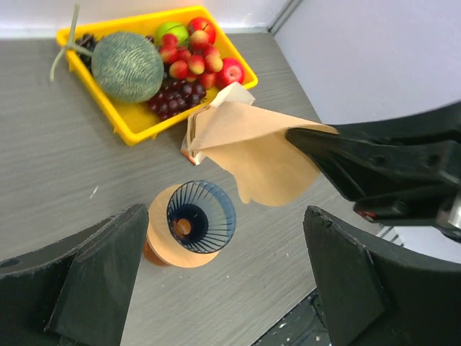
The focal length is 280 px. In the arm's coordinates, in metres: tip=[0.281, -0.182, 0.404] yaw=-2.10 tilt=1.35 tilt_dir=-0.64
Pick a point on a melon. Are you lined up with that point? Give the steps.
Melon: at (127, 64)
Going straight down, the gripper lands at: (118, 276)
Error right in the image ≈ -0.056 m (as if seen from straight overhead; perspective puts the point's pixel right of the landing spot)
Error up in the image ≈ 0.306 m
Image right, in the arm's axes = (cos(yaw), sin(yaw)) = (cos(-2.10), sin(-2.10)) = (-0.505, -0.863)
Image up, in the arm's axes = (-sin(yaw), cos(yaw)) = (0.863, -0.505)
Move = error right * image right + error up * image up = -0.056 * (-0.505, -0.863) + 0.306 * (0.863, -0.505) = (0.292, -0.106) m
Target = tip + move = (0.281, -0.182) + (0.292, -0.106) = (0.573, -0.288) m
Length of the move = sqrt(0.292^2 + (-0.106)^2) = 0.311 m
Lined up (within 0.02 m)? 0.311 >= 0.02, so no
